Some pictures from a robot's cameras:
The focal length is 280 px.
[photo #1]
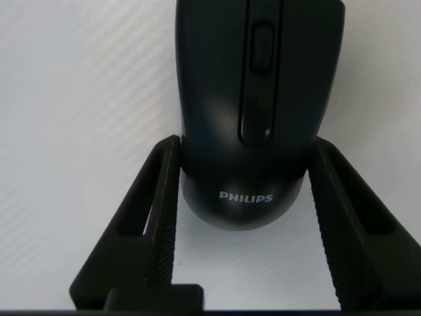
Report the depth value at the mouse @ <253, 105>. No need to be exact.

9 centimetres

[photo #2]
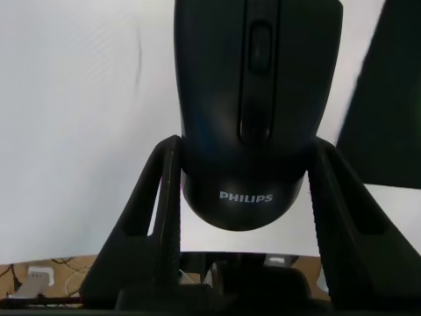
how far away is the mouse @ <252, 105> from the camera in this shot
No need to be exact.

9 centimetres

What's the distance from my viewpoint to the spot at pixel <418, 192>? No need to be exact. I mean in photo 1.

15 centimetres

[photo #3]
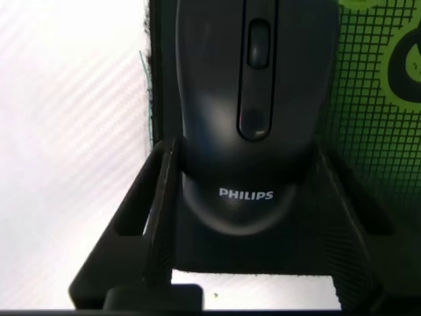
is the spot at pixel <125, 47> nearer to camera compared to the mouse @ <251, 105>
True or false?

false

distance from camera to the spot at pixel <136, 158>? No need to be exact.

14 centimetres

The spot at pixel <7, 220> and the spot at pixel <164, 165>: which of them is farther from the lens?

the spot at pixel <7, 220>

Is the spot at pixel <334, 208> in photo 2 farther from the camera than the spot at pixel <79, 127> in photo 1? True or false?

false

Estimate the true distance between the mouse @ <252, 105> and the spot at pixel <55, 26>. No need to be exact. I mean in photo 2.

23 centimetres

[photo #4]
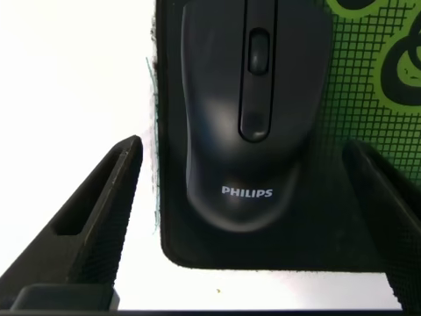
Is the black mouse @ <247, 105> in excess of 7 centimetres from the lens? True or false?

true

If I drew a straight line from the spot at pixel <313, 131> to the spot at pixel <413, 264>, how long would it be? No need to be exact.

8 centimetres

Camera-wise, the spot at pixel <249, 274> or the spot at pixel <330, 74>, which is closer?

the spot at pixel <330, 74>

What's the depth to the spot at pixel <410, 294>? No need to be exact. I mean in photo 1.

6 centimetres

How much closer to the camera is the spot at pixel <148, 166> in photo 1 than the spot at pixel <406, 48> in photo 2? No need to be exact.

16 centimetres

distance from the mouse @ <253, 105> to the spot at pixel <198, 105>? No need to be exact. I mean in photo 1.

2 centimetres

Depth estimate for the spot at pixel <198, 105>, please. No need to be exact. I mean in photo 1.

10 centimetres

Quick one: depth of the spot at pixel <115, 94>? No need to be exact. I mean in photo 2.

27 centimetres

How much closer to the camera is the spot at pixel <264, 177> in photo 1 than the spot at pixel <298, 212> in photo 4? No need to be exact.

5 centimetres

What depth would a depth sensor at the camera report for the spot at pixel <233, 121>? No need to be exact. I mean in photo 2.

10 centimetres

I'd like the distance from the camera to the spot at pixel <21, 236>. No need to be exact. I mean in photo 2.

32 centimetres

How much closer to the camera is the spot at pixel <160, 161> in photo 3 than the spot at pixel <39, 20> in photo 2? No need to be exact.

13 centimetres

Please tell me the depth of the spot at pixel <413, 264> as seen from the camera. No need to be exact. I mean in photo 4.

8 centimetres

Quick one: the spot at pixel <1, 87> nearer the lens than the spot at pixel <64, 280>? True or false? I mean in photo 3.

true

